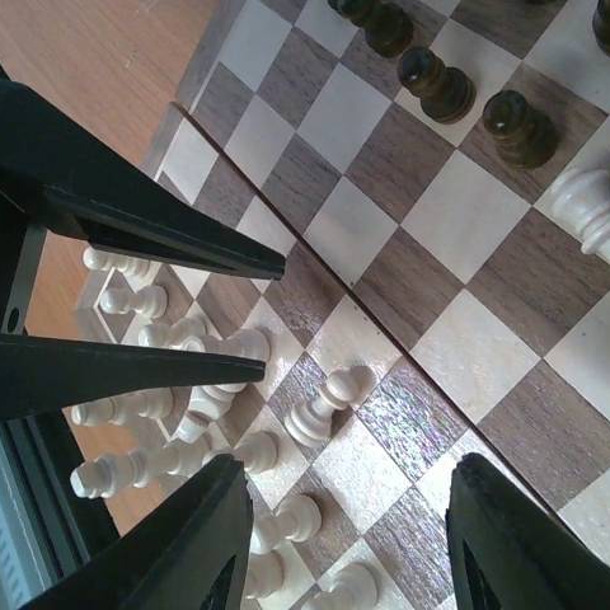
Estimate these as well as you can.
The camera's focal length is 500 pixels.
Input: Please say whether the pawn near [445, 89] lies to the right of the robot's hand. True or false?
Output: true
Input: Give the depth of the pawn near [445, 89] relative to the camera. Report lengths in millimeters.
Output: 141 mm
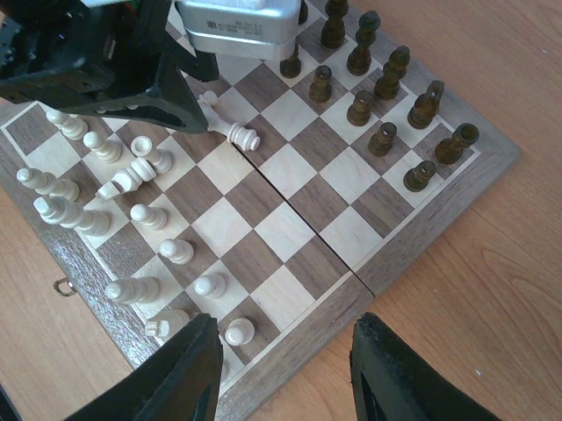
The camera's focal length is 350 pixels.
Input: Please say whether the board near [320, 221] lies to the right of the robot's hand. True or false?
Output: true
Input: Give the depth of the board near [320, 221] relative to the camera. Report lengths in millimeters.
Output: 227 mm
